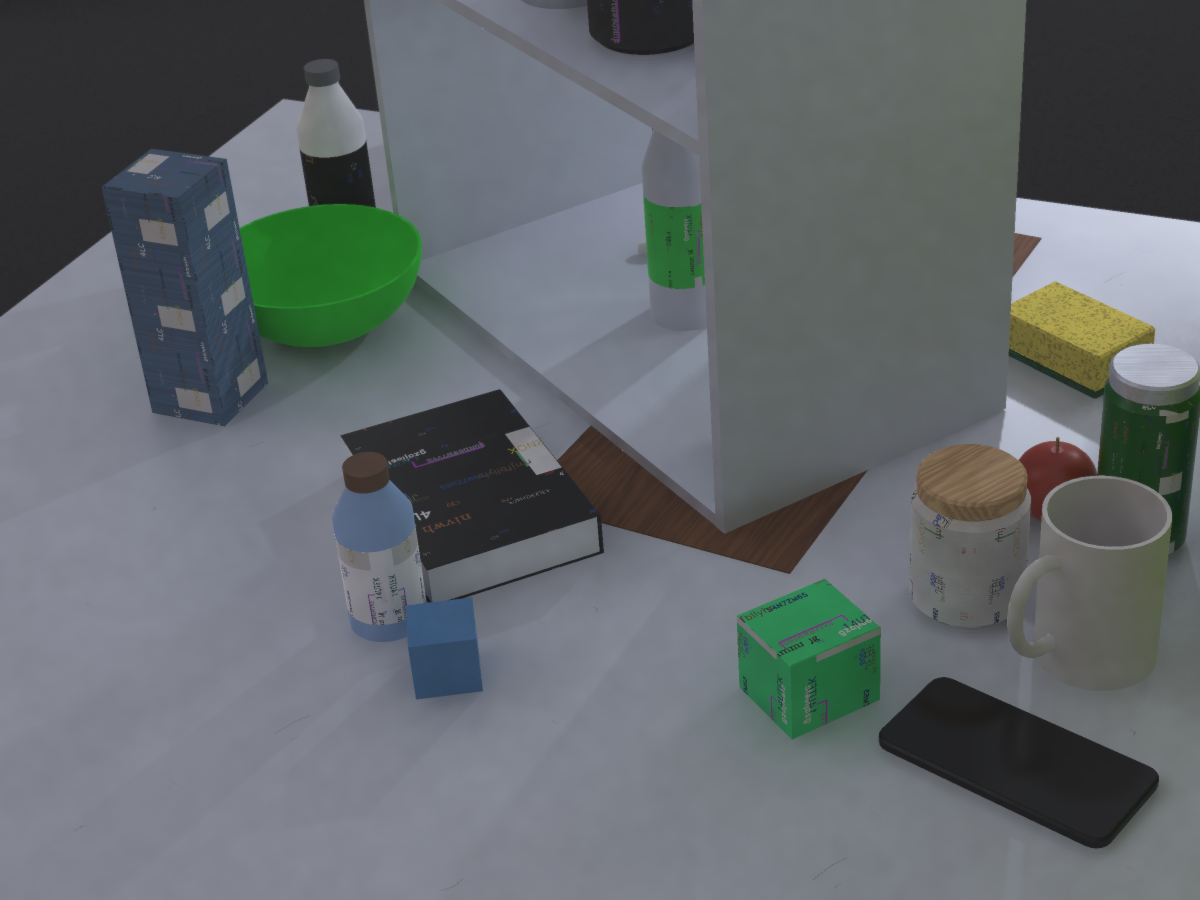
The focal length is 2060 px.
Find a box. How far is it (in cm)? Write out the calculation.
Position in the image: (809, 658)
Edges: (782, 596), (837, 718)
Span in pixels = sqrt((837 - 782)**2 + (718 - 596)**2) = 134 px
Real span ~ 8.5 cm
Depth = focal length * real span / span in pixels = 2060 * 8.5 / 134 = 130.7 cm
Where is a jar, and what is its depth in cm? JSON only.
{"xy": [1153, 425], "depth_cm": 136.5}
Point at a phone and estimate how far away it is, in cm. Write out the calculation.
Position in the image: (1020, 761)
Edges: (905, 707), (1134, 814)
Span in pixels = sqrt((1134 - 905)**2 + (814 - 707)**2) = 253 px
Real span ~ 15.9 cm
Depth = focal length * real span / span in pixels = 2060 * 15.9 / 253 = 129.5 cm
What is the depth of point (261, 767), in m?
1.318
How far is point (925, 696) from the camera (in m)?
1.319
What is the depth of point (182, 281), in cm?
158.9
